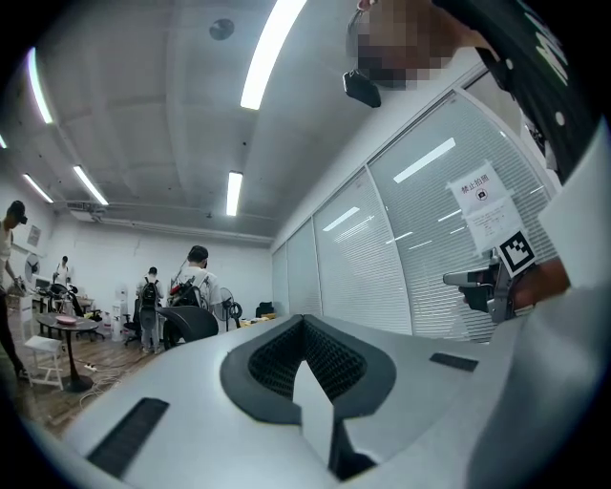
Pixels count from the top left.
Between the spot at (231,212) and the spot at (437,248), the one lying at greater depth is the spot at (231,212).
The straight-line distance between the spot at (318,136) and the spot at (214,126) is 5.6 feet.
The spot at (318,136) lies at roughly 6.8 feet from the camera.
The spot at (316,285) is at a depth of 6.4 feet.
The spot at (288,257) has a depth from the camera of 9.6 feet.
In the real scene, the spot at (259,180) and the spot at (316,285) are separated by 8.0 feet, point to point.
The camera depth at the spot at (259,180) is 9.6 feet.
The distance between the camera and the spot at (214,126) comes out to 5.6 feet.
